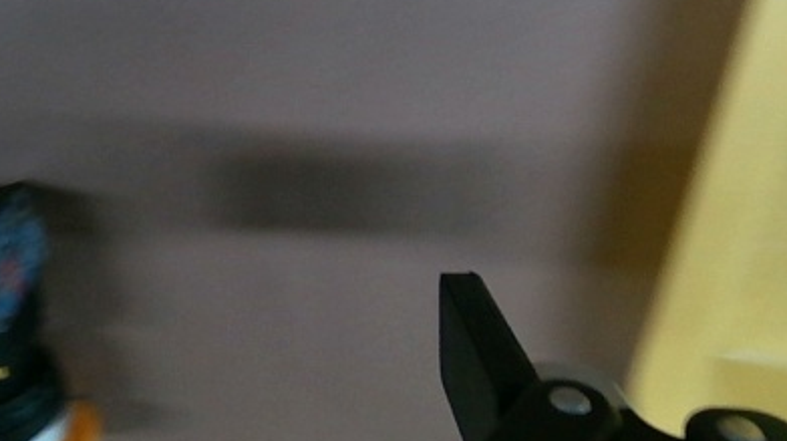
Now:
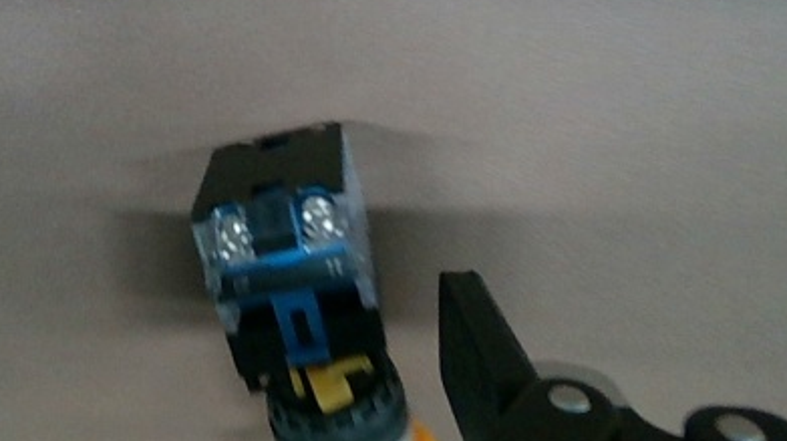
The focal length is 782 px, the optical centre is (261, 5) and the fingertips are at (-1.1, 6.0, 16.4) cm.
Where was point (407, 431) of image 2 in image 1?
[62, 415]
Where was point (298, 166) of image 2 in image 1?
out of view
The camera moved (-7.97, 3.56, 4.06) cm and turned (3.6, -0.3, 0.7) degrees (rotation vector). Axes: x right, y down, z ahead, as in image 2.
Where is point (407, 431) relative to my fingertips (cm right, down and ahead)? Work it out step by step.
In image 1: (62, 415)
Lens distortion: small
Without the rotation = (62, 415) rotated by (-3.6, 0.3, -0.7) degrees = (65, 482)
Disparity in x = 65 - 407 = -342 px
Pixels from centre = 65 - 261 = -196 px
Depth = (focal length * move right - pixels from centre * move ahead) / disparity = (782 * (-7.97) - (-196) * 4.06) / (-342) = (-6232.54 - (-795.76)) / (-342) = -5436.78 / (-342) = 15.9 cm
Right of the camera = (x - centre x) * depth / focal length = (407 - 261) * 15.9 / 782 = 3.0 cm
Down from the camera = (y - centre y) * depth / focal length = (431 - 5) * 15.9 / 782 = 8.7 cm
From the fingertips = (right, down, depth) - fingertips = (3.0, 8.7, 15.9) - (-1.1, 6.0, 16.4) = (4.1, 2.7, -0.5) cm
Would closing now pinch that exact spot? no
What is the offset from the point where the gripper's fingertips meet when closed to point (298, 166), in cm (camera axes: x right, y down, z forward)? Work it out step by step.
In image 1: out of view, so can't triangulate
Depth: about 14.9 cm
Right of the camera = (x - centre x) * depth / focal length = (298 - 261) * 14.9 / 782 = 0.7 cm
Down from the camera = (y - centre y) * depth / focal length = (166 - 5) * 14.9 / 782 = 3.1 cm
From the fingertips = (right, down, depth) - fingertips = (0.7, 3.1, 14.9) - (-1.1, 6.0, 16.4) = (1.8, -2.9, -1.5) cm
Would closing now pinch that exact spot? no
